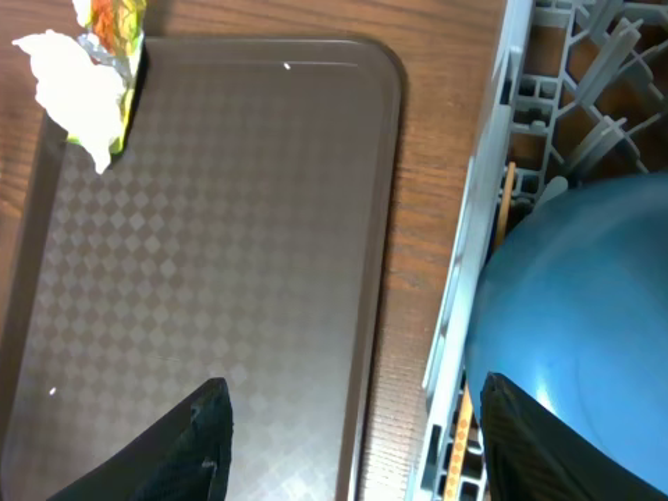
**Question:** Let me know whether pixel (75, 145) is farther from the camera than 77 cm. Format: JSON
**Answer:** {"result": false}

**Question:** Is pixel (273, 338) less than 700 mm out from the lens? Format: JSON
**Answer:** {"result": true}

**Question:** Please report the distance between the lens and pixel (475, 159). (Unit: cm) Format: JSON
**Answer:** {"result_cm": 27.2}

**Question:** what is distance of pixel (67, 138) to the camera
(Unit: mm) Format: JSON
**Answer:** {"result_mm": 396}

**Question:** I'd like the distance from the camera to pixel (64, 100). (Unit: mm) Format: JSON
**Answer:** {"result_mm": 359}

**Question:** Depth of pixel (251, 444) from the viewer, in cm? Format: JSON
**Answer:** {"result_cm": 32.5}

